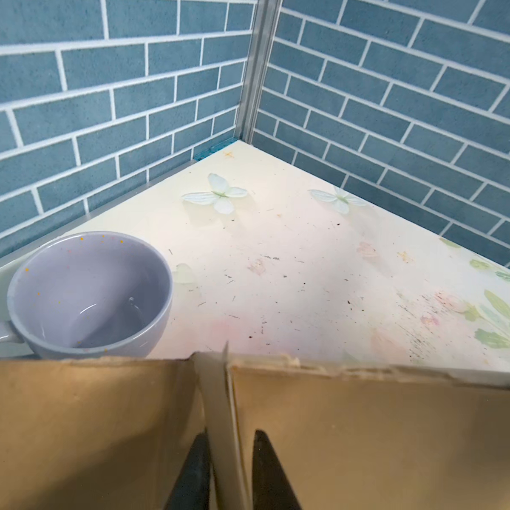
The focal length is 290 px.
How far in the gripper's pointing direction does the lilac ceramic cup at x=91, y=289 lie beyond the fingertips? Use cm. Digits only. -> 18
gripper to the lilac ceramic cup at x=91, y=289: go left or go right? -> left
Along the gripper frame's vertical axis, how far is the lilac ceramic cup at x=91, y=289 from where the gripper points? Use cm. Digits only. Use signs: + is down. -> 5
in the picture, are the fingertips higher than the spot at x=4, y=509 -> yes
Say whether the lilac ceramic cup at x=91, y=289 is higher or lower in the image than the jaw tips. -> higher
